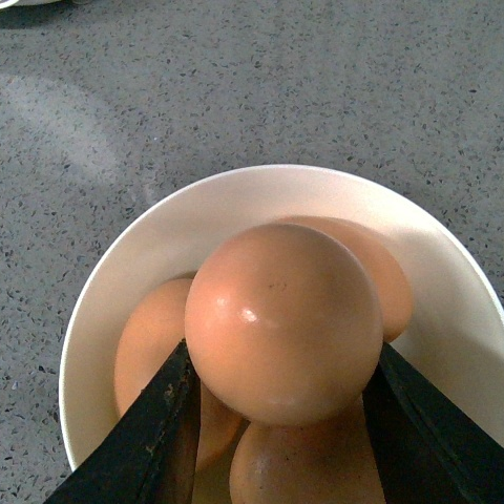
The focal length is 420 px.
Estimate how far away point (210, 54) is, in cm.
23.0
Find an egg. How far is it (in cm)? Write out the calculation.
Position in the image: (284, 328)
Endpoints: (284, 224), (284, 424)
Apparent size = 424 - 224 = 200 px
Physical size ≈ 3.8 cm
Distance from the camera = focal length * physical size / apparent size = 420 * 3.8 / 200 = 8.0 cm
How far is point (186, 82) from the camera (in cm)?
22.2
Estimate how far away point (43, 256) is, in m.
0.184
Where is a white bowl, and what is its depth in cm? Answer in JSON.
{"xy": [459, 340], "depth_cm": 11.5}
